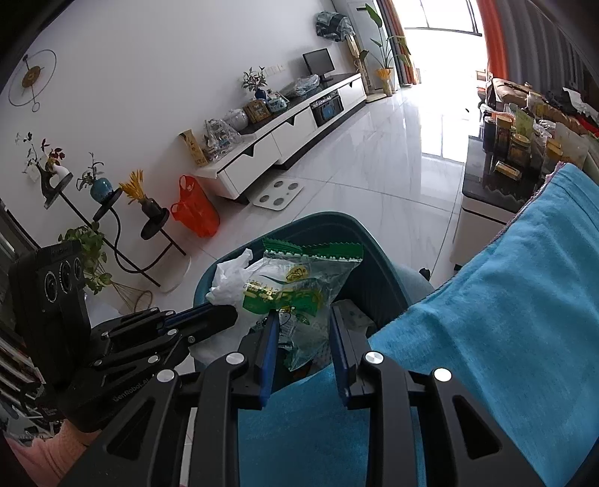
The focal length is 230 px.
Between the bag @ (195,214) and the green wrapper @ (300,285), the nearer to the camera turns out to be the green wrapper.
Of the cloth @ (487,300) and point (217,234), the shallower in depth is the cloth @ (487,300).
Point (144,353) lies at roughly 0.09 m from the camera.
Seen from the camera, point (360,148) lies at a depth of 1.43 m.
Between point (144,353) and the bag @ (195,214), the distance is 1.27 m.
Looking through the camera, point (158,239) is about 1.25 m away.
The camera sees point (312,183) at a depth of 1.33 m.
